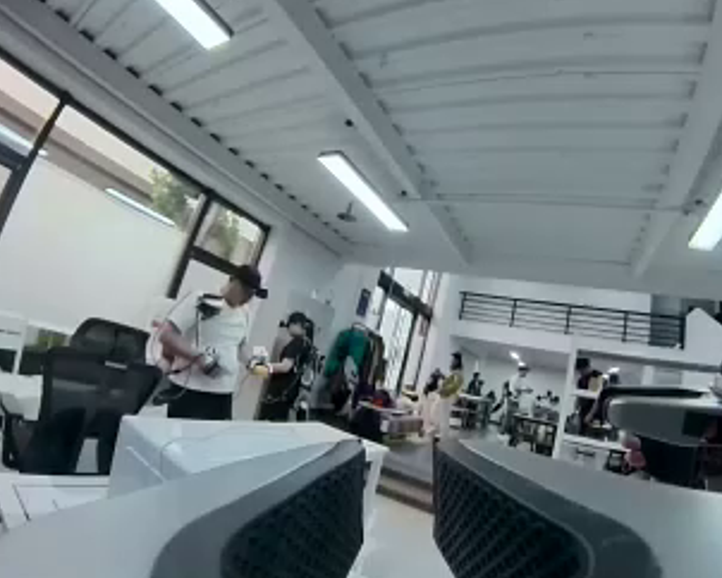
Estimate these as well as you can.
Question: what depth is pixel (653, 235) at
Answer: Approximately 2442 mm

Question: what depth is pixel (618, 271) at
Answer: Approximately 3416 mm

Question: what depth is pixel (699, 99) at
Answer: Approximately 1248 mm

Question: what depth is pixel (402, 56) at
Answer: Approximately 1798 mm

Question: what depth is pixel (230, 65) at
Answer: Approximately 2214 mm

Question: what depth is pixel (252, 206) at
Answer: Approximately 4211 mm

